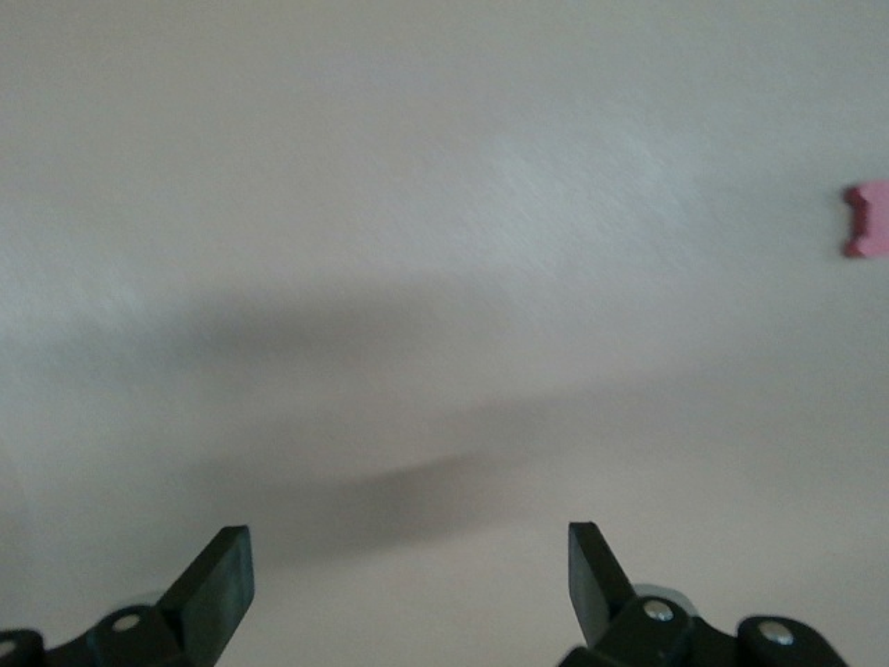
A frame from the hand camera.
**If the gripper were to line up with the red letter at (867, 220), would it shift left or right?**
Right

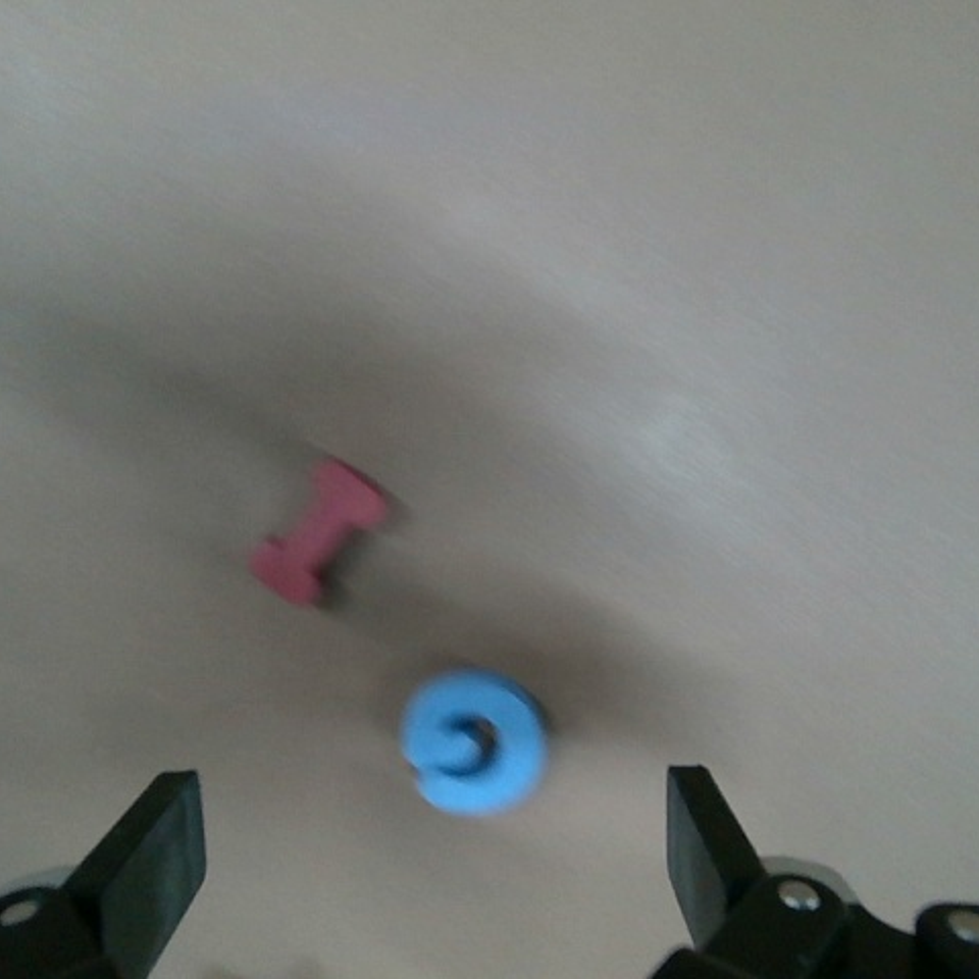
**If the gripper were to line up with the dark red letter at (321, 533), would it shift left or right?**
Left

